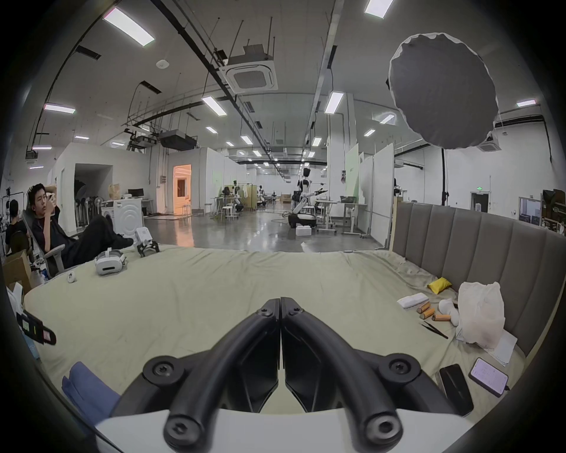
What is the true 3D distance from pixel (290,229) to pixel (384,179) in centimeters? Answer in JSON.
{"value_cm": 242}

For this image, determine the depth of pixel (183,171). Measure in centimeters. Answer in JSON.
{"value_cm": 656}

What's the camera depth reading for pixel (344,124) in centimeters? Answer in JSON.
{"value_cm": 524}

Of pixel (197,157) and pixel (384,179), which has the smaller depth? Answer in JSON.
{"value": "pixel (384,179)"}

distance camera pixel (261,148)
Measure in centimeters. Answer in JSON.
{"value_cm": 720}

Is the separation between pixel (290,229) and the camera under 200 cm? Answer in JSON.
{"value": false}

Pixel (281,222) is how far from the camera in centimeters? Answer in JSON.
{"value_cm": 508}

